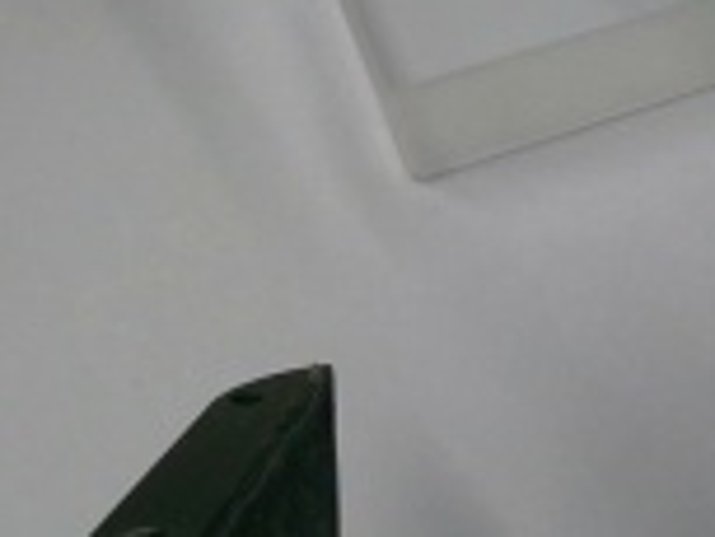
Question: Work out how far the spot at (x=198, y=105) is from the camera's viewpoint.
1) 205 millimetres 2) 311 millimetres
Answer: 1

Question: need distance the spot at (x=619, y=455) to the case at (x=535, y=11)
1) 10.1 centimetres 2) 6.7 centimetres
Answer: 1

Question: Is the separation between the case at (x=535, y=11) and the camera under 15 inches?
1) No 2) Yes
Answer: 2

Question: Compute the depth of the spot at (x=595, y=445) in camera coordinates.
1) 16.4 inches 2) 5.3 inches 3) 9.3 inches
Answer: 2

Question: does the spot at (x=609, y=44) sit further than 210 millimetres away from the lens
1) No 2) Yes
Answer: 1

